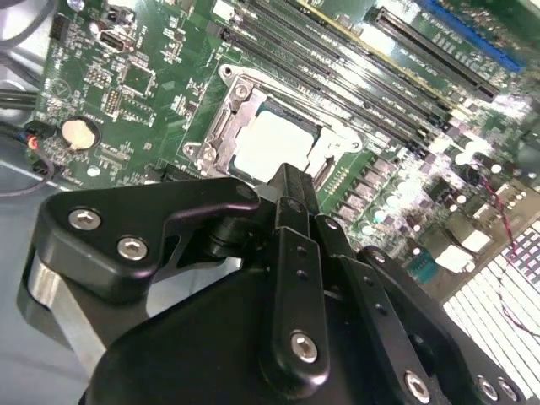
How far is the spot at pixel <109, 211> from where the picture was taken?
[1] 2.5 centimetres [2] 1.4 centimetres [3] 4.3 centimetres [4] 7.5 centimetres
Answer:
[4]
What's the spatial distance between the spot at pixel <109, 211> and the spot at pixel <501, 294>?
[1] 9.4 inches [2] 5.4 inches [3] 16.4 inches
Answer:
[1]
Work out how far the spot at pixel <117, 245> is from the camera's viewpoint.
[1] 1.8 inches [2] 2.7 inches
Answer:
[2]
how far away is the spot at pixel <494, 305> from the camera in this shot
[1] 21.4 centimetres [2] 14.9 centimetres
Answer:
[1]
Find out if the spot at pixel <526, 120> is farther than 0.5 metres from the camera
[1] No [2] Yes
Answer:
[1]
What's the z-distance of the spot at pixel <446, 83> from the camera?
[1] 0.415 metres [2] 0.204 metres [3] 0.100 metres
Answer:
[2]
